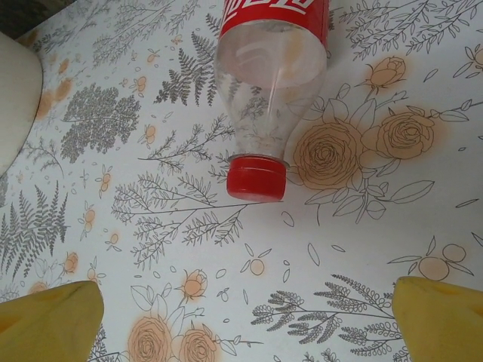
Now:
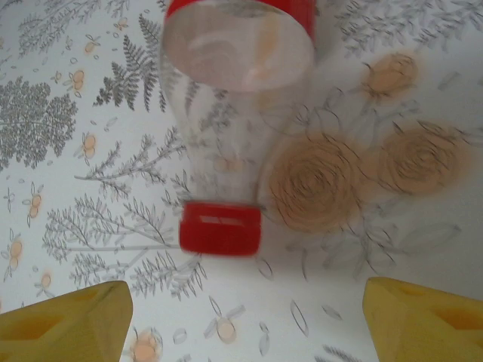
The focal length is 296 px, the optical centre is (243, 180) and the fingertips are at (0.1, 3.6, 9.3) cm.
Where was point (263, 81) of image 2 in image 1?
[289, 80]
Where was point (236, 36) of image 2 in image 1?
[269, 45]
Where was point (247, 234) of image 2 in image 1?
[277, 180]
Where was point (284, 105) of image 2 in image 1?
[305, 98]
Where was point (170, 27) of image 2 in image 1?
[222, 41]
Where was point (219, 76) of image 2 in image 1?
[256, 76]
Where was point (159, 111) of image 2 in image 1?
[207, 105]
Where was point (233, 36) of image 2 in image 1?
[267, 45]
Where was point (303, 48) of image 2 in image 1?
[319, 54]
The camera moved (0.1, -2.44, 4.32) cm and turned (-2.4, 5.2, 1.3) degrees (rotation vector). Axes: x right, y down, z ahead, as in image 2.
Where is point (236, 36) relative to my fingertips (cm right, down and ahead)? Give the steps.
Same point in image 1: (269, 45)
Lens distortion: small
Without the rotation = (269, 45) rotated by (2.4, -5.2, -1.3) degrees = (239, 30)
Disparity in y = 30 - 36 = -6 px, too small to triangulate
Estimated depth ≈ 10.1 cm
Right of the camera = (x - centre x) × depth / focal length = (236 - 243) × 10.1 / 296 = -0.2 cm
Down from the camera = (y - centre y) × depth / focal length = (36 - 180) × 10.1 / 296 = -4.9 cm
From the fingertips = (right, down, depth) - fingertips = (-0.2, -4.9, 10.1) - (0.1, 3.6, 9.3) = (-0.3, -8.5, 0.8) cm
Between the fingers? no
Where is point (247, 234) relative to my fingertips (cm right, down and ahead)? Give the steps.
Same point in image 1: (277, 180)
Lens distortion: small
Without the rotation = (277, 180) rotated by (2.4, -5.2, -1.3) degrees = (250, 167)
Disparity in y = 167 - 234 = -67 px
Pixels from centre = 167 - 180 = -13 px
Depth = (focal length × move down - pixels from centre × move ahead) / disparity = (296 × (-2.44) - (-13) × 4.32) / (-67) = (-722.24 - (-56.16)) / (-67) = -666.08 / (-67) = 9.9 cm
Right of the camera = (x - centre x) × depth / focal length = (247 - 243) × 9.9 / 296 = 0.1 cm
Down from the camera = (y - centre y) × depth / focal length = (234 - 180) × 9.9 / 296 = 1.8 cm
From the fingertips = (right, down, depth) - fingertips = (0.1, 1.8, 9.9) - (0.1, 3.6, 9.3) = (0.0, -1.8, 0.6) cm
Between the fingers? maybe
